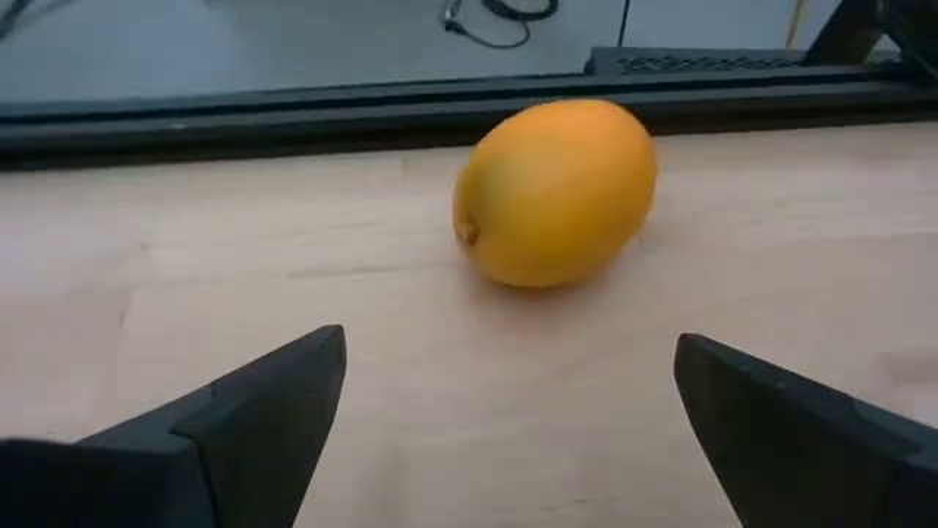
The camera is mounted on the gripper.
Relative to the gripper, the lemon at 557,191 is on the right.
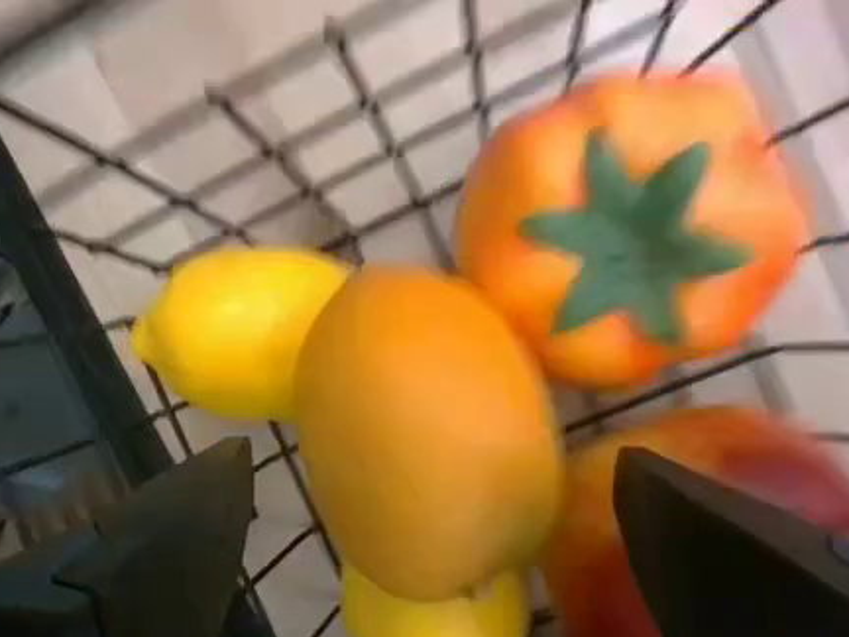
Relative to the gripper, the green star-shaped stalk at 625,225 is on the right.
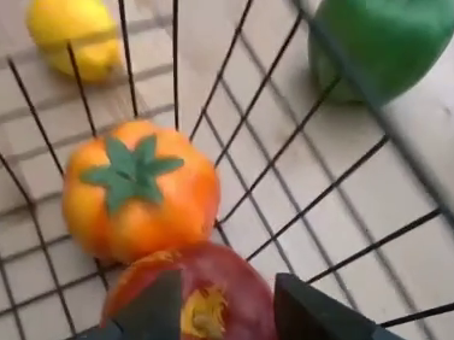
Relative to the gripper, the orange tomato at 139,198 is on the left.
